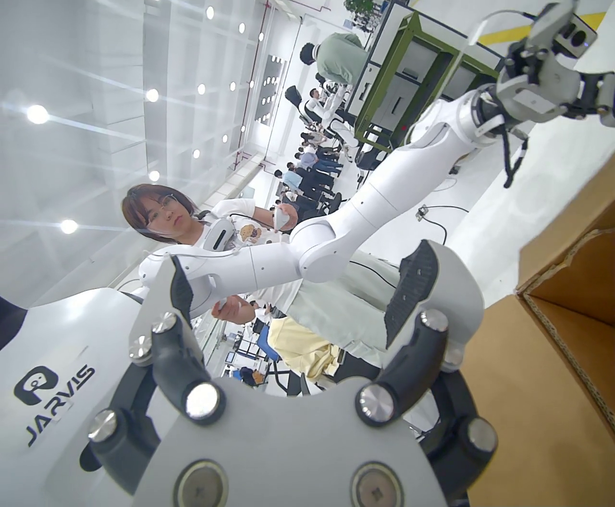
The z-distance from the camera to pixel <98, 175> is 3.64 m.
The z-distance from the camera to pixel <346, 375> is 1.10 m.
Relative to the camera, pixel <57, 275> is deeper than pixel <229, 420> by 3.09 m.
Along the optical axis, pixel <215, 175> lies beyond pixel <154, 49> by 2.51 m.
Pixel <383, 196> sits 0.38 m from the camera.
